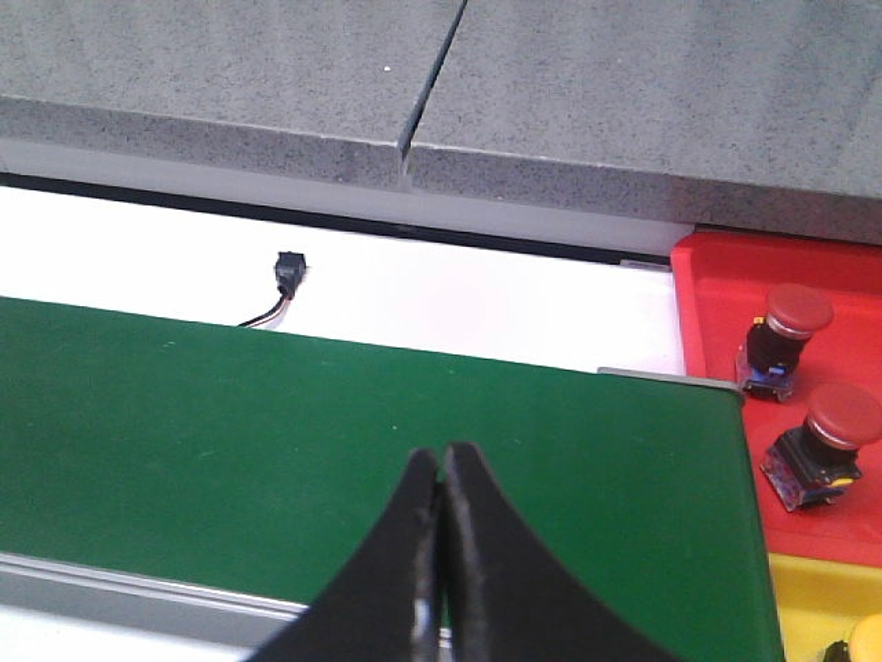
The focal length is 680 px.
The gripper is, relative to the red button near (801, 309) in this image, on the left.
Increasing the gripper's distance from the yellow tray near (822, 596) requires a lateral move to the left.
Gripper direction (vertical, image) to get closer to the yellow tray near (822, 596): down.
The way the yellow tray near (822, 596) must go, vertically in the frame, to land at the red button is up.
